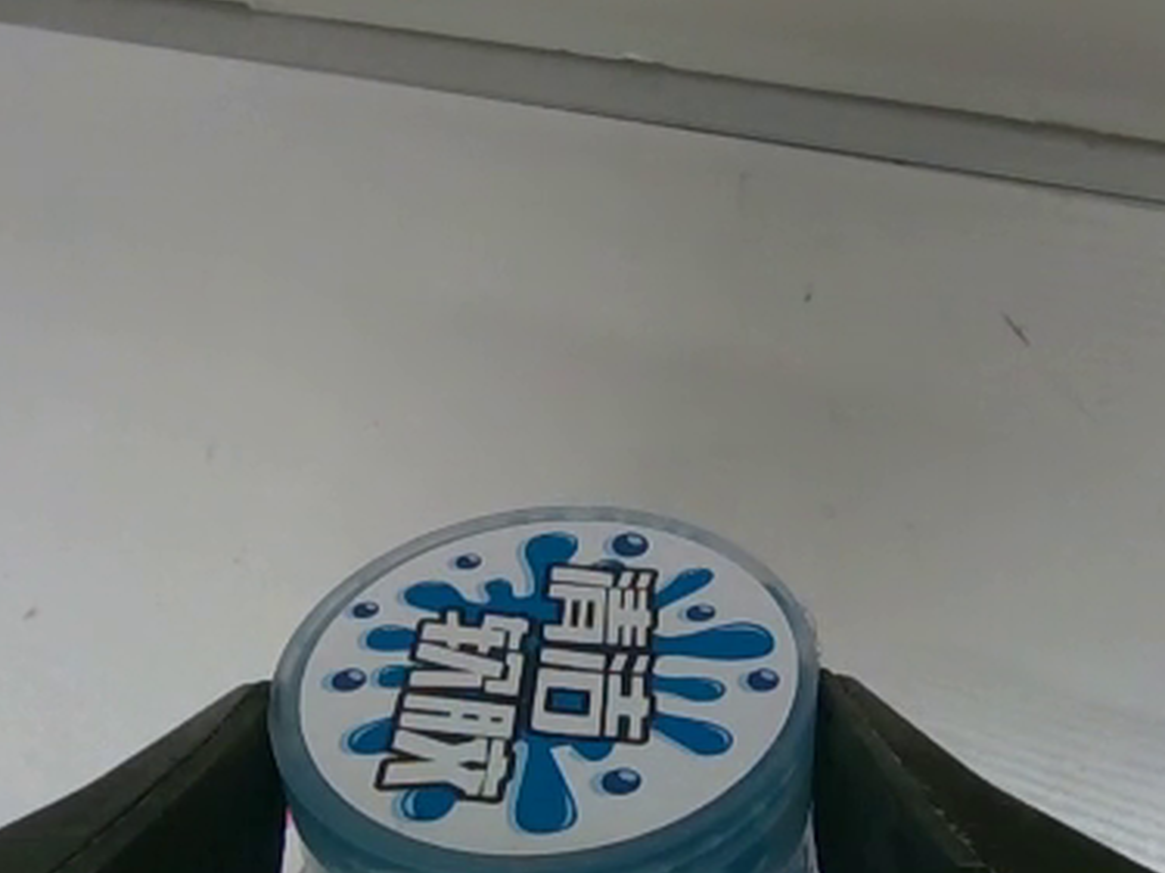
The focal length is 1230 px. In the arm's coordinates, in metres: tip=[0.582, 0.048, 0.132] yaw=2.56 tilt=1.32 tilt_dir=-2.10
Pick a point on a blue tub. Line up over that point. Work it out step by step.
Blue tub: at (539, 669)
Where the gripper would land: (553, 711)
Offset right in the image ~ 0.004 m
Offset up in the image ~ -0.004 m
Image right, in the arm's axes = (cos(yaw), sin(yaw)) = (cos(2.56), sin(2.56)) = (-0.836, 0.549)
Image up, in the arm's axes = (-sin(yaw), cos(yaw)) = (-0.549, -0.836)
Move = offset right * image right + offset up * image up = 0.004 * (-0.836, 0.549) + (-0.004) * (-0.549, -0.836) = (-0.001, 0.006) m
Goal = tip + move = (0.582, 0.048) + (-0.001, 0.006) = (0.581, 0.054) m
Length of the move = sqrt((-0.001)**2 + 0.006**2) = 0.006 m
Lined up before moving (within 0.02 m)? 0.006 < 0.02, so yes
